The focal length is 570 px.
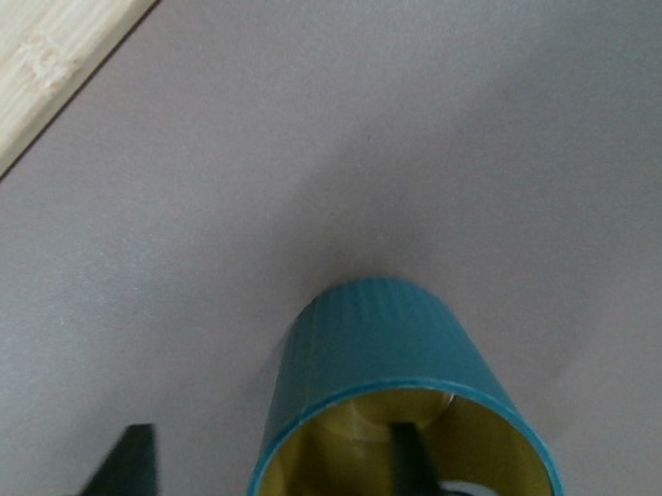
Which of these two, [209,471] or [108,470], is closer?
[108,470]

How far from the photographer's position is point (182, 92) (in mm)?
211

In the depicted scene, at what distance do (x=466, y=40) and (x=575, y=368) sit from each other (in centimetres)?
13.8

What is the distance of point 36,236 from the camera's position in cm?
22.2

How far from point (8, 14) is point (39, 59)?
1.8 centimetres

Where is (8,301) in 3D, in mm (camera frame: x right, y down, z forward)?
(-132, 22, 229)

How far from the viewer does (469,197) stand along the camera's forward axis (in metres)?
0.22

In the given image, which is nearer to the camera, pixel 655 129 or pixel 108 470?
pixel 108 470

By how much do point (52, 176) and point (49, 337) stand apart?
6.7 cm

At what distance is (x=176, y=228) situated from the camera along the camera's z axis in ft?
0.73

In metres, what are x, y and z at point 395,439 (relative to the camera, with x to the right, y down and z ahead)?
(0.016, 0.048, 0.146)

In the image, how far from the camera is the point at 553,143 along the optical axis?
21.7cm

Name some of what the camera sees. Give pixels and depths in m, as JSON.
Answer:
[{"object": "cup", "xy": [373, 337], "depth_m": 0.164}]

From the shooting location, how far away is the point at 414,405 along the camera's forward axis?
22.8 centimetres

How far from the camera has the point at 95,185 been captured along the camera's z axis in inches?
8.57

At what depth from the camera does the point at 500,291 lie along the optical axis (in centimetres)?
23.1

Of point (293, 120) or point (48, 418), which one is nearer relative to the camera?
point (293, 120)

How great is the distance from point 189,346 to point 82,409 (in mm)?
57
